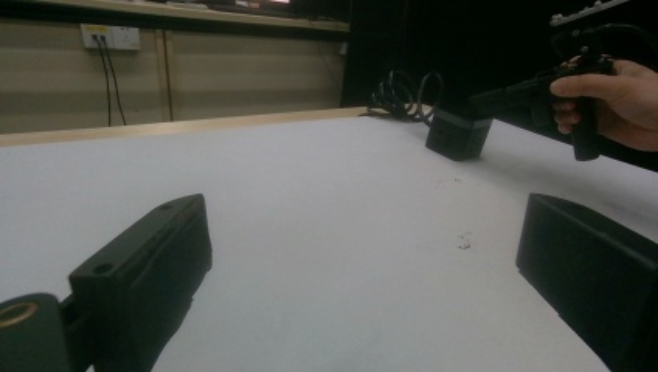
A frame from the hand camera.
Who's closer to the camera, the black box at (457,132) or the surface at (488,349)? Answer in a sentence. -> In the depth comparison of the black box at (457,132) and the surface at (488,349), the closer one is the surface at (488,349).
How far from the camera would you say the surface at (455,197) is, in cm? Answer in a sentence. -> In this image, the depth of the surface at (455,197) is roughly 35.1 centimeters.
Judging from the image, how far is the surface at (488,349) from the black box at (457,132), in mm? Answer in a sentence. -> The distance separating the surface at (488,349) and the black box at (457,132) is roughly 296 millimeters.
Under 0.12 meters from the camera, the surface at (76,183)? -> nope
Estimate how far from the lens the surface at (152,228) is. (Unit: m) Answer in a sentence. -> The surface at (152,228) has a depth from the camera of 0.072 meters.
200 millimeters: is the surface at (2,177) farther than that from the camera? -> yep
